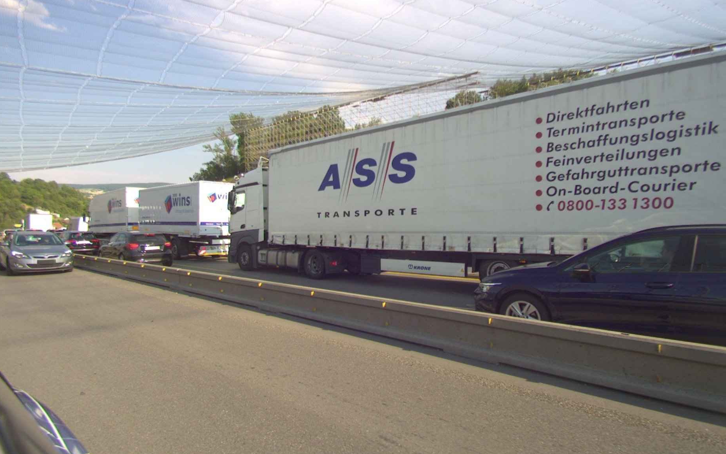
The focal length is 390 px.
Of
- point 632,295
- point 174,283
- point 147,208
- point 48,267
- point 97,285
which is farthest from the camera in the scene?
point 147,208

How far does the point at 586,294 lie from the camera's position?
4527mm

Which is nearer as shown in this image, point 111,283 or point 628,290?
point 628,290

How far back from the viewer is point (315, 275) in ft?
38.0

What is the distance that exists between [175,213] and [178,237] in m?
1.16

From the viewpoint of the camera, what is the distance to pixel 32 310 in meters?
7.34

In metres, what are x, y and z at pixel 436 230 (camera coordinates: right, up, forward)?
(1.66, -0.09, 8.86)

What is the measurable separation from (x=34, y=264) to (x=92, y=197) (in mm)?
16980

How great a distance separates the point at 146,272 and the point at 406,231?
7.57 meters

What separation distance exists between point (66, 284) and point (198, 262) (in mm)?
7331

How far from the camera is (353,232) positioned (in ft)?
34.6

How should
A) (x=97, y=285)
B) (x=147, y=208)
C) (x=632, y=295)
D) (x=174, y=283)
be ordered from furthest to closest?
(x=147, y=208) > (x=97, y=285) > (x=174, y=283) > (x=632, y=295)

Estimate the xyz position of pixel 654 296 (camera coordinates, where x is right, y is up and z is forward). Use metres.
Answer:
(3.06, -0.71, 4.14)

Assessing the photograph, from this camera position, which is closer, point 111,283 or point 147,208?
point 111,283

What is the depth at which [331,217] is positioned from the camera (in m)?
11.1

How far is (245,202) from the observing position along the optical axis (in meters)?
14.0

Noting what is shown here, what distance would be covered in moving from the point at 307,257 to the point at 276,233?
1673 millimetres

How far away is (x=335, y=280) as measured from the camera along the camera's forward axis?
11.4 metres

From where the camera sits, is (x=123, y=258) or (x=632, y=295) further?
(x=123, y=258)

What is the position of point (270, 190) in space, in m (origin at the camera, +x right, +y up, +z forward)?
(-3.05, 1.18, 12.93)

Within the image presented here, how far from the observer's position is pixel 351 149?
34.9ft

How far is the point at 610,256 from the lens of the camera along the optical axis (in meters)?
4.56

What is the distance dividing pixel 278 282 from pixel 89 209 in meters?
26.1
